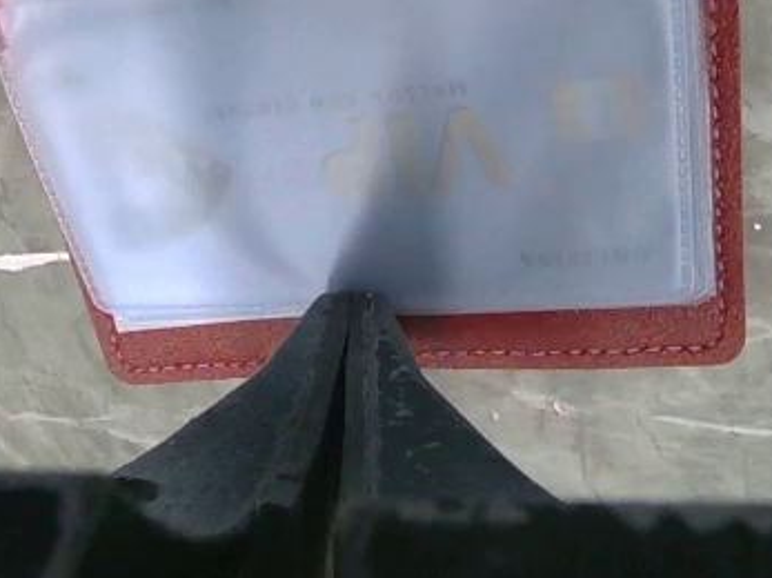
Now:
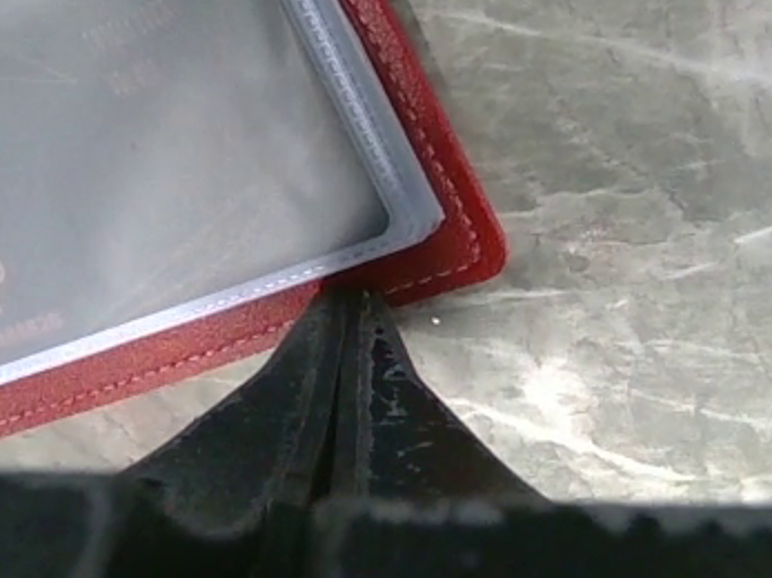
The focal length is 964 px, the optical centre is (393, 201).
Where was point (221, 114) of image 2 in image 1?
out of view
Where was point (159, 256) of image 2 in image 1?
[501, 114]
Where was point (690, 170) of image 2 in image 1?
out of view
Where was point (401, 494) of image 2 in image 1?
on the gripper
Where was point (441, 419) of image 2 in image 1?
on the gripper
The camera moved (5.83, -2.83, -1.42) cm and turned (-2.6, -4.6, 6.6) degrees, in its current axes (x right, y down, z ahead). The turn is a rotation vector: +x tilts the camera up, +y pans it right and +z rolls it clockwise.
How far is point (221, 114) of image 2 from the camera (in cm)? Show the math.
Same point in image 1: out of view, so can't triangulate
Depth ≈ 13.2 cm
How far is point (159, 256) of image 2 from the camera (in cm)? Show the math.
Same point in image 1: (501, 114)
Lens distortion: small
Corrected for the turn = (501, 114) rotated by (2.6, 4.6, -6.6) degrees = (567, 52)
Parallax in x = 567 − 159 = 408 px
Pixels from centre = 567 − 393 = 174 px
Depth = (focal length × move right − pixels from centre × move ahead) ÷ parallax = (964 × 5.83 − 174 × (-1.42)) ÷ 408 = (5620.12 − (-247.08)) ÷ 408 = 5867.2 ÷ 408 = 14.4 cm
